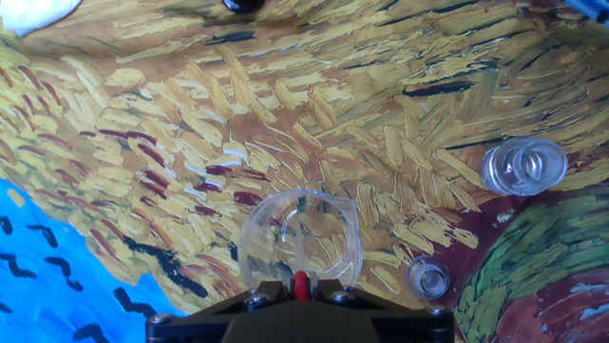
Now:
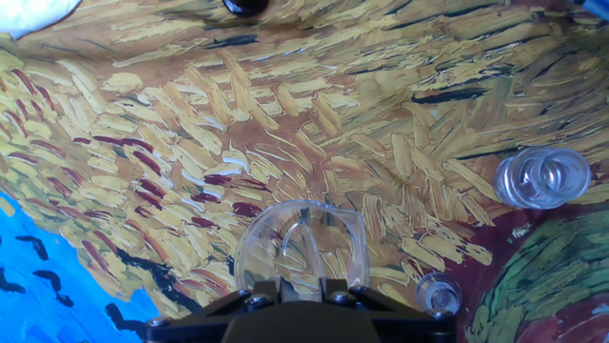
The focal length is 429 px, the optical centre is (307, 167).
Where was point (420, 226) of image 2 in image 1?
[410, 212]
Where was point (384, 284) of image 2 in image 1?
[377, 266]
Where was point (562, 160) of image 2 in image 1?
[542, 150]
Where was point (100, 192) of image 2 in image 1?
[106, 183]
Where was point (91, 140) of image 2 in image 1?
[97, 133]
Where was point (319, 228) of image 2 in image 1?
[315, 215]
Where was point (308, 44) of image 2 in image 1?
[304, 40]
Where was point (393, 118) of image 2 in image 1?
[385, 111]
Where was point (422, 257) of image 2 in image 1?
[412, 241]
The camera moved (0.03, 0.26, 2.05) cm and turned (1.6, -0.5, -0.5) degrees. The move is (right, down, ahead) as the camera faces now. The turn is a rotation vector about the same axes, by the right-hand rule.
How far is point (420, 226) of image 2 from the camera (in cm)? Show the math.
In image 1: (410, 212)
Lens distortion: small
Corrected for the turn = (410, 212) rotated by (-1.6, 0.5, 0.5) degrees = (414, 225)
Disparity in x = 414 - 420 = -6 px, too small to triangulate
Depth ~ 36.9 cm
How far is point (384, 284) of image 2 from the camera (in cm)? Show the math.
In image 1: (377, 266)
Lens distortion: small
Corrected for the turn = (377, 266) rotated by (-1.6, 0.5, 0.5) degrees = (380, 279)
Disparity in y = 279 - 284 = -5 px, too small to triangulate
Depth ~ 36.7 cm
